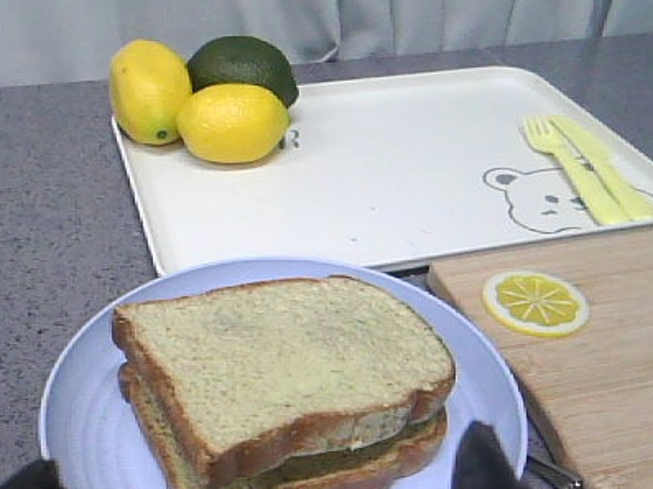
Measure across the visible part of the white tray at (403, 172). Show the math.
Real span ≈ 37.8 cm
Opposite edges: (136, 199), (632, 147)
Span in the image = √((632 - 136)² + (199 - 147)²) = 499 px
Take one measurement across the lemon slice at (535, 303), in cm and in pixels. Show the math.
Real span ≈ 5.9 cm
Opposite edges: (482, 290), (588, 316)
Span in the image = √((588 - 482)² + (316 - 290)²) = 109 px
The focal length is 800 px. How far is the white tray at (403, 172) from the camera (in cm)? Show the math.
Distance from the camera = focal length · real span / span in the image = 800 · 37.8 / 499 = 60.6 cm
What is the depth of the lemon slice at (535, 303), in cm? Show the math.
Distance from the camera = focal length · real span / span in the image = 800 · 5.9 / 109 = 43.3 cm
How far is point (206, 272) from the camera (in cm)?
45.5
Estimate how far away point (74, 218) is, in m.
0.552
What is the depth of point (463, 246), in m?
0.533
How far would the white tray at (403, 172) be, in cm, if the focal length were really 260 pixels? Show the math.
Distance from the camera = focal length · real span / span in the image = 260 · 37.8 / 499 = 19.7 cm
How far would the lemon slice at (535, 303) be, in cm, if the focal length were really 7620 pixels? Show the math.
Distance from the camera = focal length · real span / span in the image = 7620 · 5.9 / 109 = 412.5 cm
